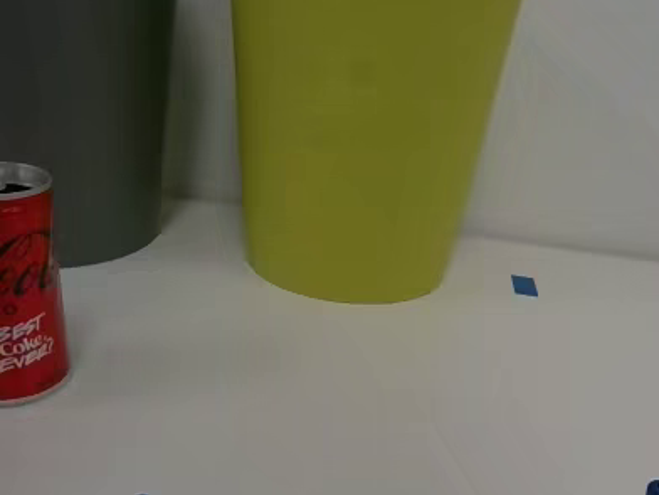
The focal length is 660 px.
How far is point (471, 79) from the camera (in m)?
0.410
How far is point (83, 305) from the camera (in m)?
0.408
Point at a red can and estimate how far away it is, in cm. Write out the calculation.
Position in the image: (27, 285)
Edge pixels: (35, 167), (35, 398)
Apparent size = 398 - 167 = 231 px
Real size ≈ 10.9 cm
Distance = focal length · real size / apparent size = 660 · 10.9 / 231 = 31.1 cm
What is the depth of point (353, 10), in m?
0.362
